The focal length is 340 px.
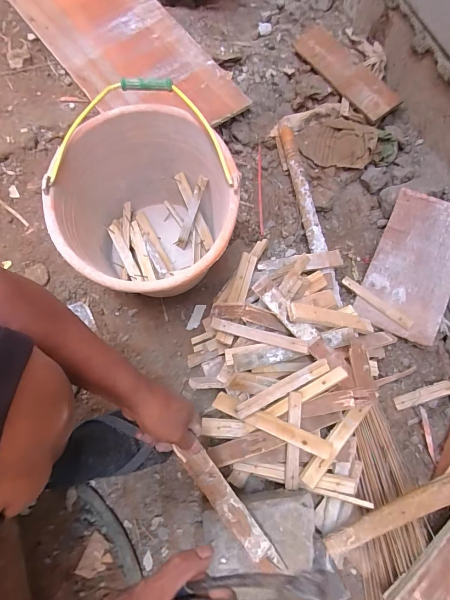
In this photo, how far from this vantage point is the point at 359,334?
65.9cm

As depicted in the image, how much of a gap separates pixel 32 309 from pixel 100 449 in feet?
1.000

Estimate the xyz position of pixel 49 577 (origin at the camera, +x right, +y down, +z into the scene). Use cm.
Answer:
(-28.9, 45.6, 56.6)

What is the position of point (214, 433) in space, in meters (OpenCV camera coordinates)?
(-0.017, 0.224, 0.579)

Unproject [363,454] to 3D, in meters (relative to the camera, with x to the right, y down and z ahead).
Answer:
(0.238, 0.267, 0.596)

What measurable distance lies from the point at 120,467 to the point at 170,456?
0.288ft

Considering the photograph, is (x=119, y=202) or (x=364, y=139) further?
(x=364, y=139)

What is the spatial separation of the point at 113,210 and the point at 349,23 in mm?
832

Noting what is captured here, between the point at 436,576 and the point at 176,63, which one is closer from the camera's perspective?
the point at 436,576

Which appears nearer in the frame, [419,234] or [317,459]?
[317,459]

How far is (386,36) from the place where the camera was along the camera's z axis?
0.895m

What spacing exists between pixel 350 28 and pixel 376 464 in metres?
1.073

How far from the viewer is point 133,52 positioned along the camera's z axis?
0.881m

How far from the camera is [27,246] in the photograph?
2.397ft

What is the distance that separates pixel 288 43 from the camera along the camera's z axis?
3.119ft

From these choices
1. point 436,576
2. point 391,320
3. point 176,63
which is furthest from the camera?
point 176,63

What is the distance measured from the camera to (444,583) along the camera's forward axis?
52.6 centimetres

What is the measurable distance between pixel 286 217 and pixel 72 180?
1.471 ft

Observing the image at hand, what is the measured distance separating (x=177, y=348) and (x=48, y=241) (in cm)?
36.5

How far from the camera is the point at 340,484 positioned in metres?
0.567

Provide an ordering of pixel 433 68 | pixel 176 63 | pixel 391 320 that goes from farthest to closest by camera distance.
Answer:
1. pixel 176 63
2. pixel 433 68
3. pixel 391 320

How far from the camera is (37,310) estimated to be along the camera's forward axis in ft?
1.118

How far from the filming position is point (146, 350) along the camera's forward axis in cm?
67.1
